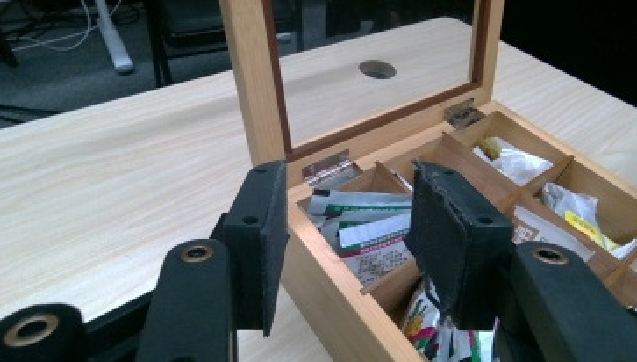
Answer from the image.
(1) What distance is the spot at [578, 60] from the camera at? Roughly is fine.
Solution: 88 centimetres
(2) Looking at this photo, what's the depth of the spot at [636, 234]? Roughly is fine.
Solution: 27 centimetres
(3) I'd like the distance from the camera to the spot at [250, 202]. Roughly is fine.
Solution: 9 centimetres
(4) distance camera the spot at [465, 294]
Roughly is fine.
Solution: 7 centimetres
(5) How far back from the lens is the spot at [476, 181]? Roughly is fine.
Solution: 28 centimetres
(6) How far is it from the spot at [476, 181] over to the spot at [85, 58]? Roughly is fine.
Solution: 179 centimetres
